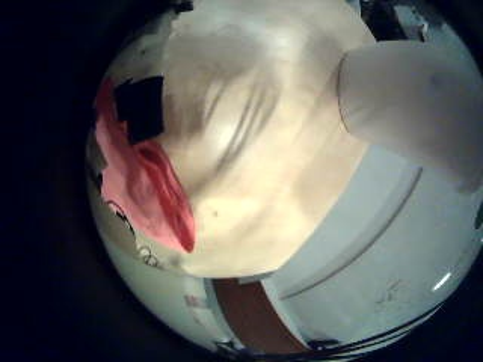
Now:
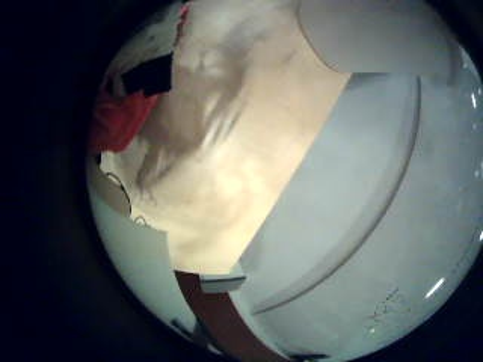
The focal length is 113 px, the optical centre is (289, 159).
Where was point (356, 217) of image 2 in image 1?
[373, 218]
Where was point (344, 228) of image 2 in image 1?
[363, 226]
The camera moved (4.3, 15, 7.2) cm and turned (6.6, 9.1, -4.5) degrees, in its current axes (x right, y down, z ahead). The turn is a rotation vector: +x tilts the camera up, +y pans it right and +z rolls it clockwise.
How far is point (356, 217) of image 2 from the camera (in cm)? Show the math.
Match in image 1: (373, 218)
Lens distortion: too large to triangulate
Depth by eye ≈ 45.0 cm
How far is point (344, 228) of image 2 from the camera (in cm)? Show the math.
Match in image 1: (363, 226)
Lens distortion: too large to triangulate
Depth by eye ≈ 46.6 cm
